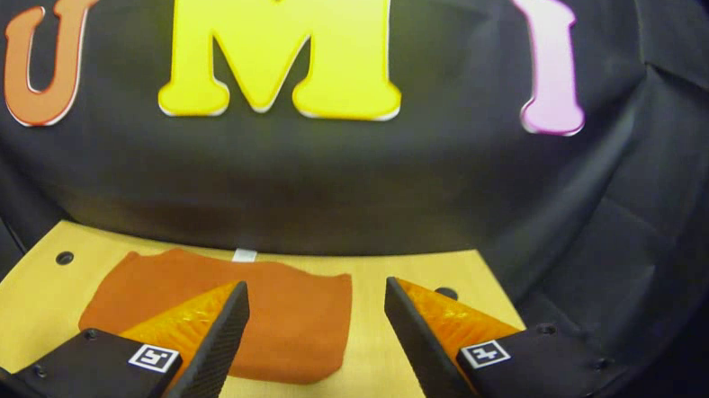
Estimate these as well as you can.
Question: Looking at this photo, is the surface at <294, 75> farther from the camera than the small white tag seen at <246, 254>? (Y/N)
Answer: N

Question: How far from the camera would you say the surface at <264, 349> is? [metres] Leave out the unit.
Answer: 0.376

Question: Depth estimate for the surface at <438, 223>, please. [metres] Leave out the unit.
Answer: 0.597

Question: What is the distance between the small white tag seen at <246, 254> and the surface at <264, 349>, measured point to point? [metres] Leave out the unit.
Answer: 0.265

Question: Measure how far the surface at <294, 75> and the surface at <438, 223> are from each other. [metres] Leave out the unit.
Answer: 0.434

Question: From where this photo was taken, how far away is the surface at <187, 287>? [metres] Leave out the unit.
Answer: 0.451

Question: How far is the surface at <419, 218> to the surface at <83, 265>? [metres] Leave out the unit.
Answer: 0.746

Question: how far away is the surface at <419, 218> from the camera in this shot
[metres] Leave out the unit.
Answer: 0.575

